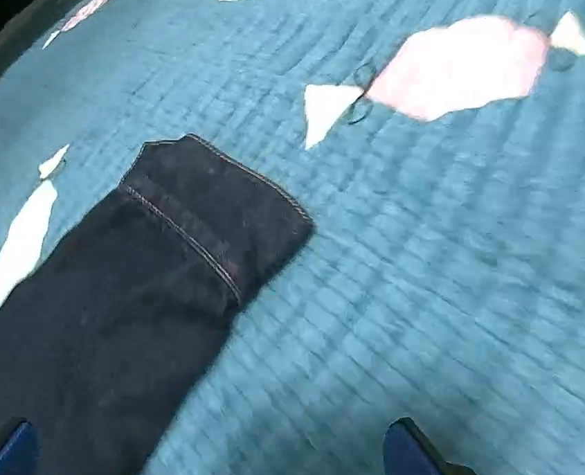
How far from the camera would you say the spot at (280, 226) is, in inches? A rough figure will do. 8 inches
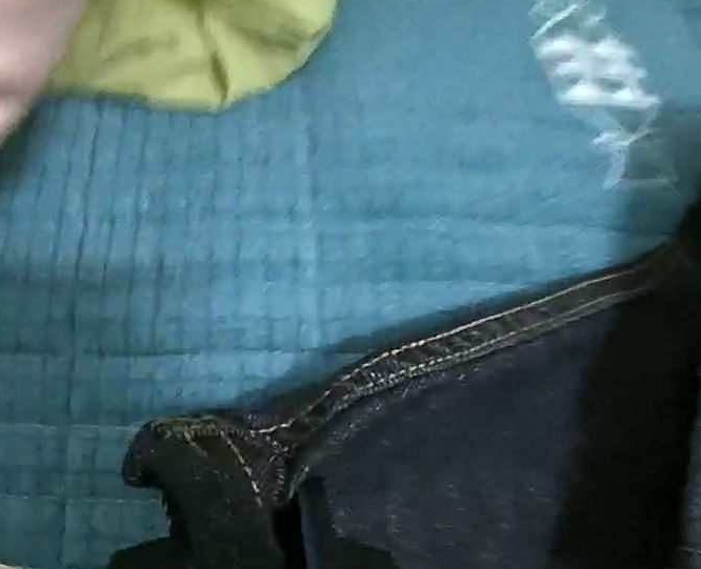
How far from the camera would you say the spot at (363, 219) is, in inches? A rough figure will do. 6 inches
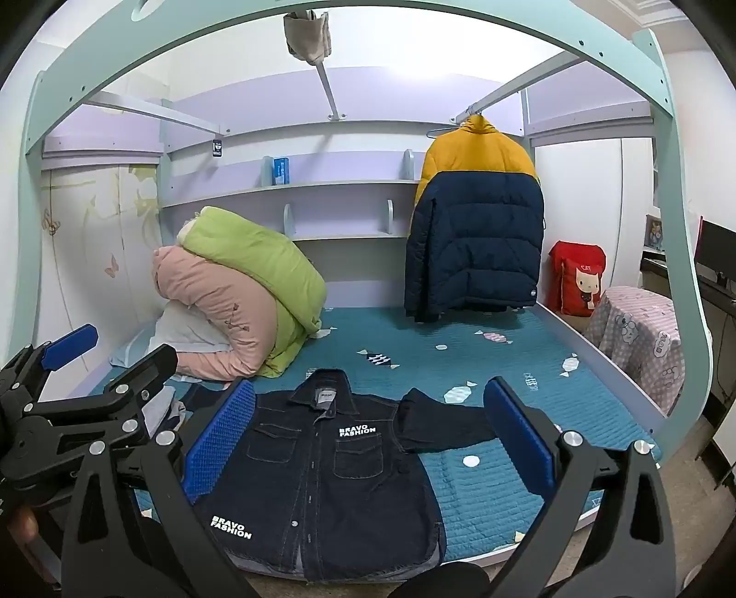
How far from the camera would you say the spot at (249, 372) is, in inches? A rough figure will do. 33 inches
